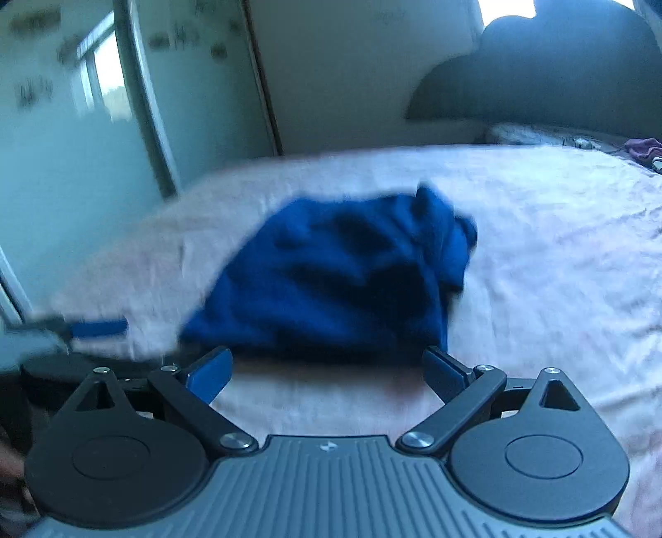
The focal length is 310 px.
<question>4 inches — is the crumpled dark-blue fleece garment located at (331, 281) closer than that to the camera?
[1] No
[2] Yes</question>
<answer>[1] No</answer>
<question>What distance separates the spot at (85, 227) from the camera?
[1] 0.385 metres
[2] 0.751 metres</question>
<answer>[2] 0.751 metres</answer>
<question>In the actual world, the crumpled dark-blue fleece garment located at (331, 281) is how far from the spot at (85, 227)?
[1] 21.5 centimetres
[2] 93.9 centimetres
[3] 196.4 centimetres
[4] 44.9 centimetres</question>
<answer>[2] 93.9 centimetres</answer>
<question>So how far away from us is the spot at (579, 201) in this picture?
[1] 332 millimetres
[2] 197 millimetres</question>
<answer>[1] 332 millimetres</answer>
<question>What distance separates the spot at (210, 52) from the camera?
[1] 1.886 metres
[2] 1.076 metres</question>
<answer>[2] 1.076 metres</answer>
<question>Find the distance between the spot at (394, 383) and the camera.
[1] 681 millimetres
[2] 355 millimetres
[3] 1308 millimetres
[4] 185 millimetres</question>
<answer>[4] 185 millimetres</answer>
